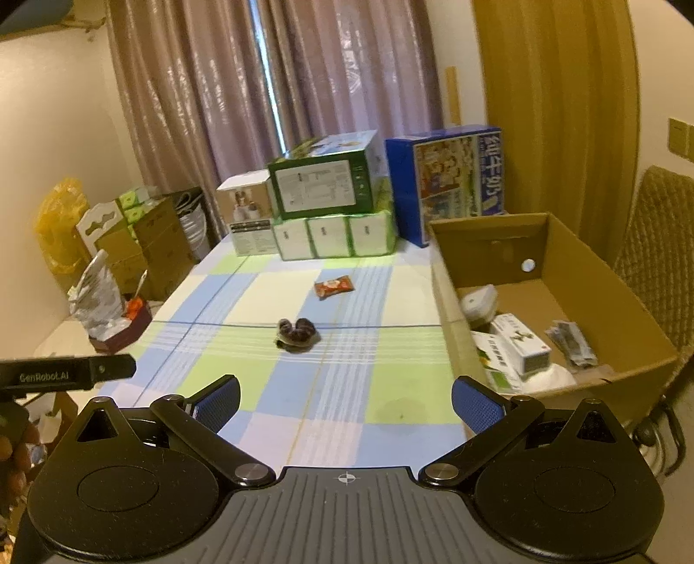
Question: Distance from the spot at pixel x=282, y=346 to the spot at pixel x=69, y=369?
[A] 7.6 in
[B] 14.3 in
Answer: [B] 14.3 in

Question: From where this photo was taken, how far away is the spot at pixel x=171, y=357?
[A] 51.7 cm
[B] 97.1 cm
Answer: [A] 51.7 cm

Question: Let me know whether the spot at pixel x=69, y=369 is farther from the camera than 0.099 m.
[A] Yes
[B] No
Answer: [A] Yes

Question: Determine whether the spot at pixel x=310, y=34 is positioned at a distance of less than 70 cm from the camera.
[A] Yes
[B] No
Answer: [B] No

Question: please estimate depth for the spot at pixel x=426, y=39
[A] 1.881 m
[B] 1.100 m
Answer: [B] 1.100 m

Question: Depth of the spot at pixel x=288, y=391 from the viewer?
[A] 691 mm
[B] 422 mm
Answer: [B] 422 mm

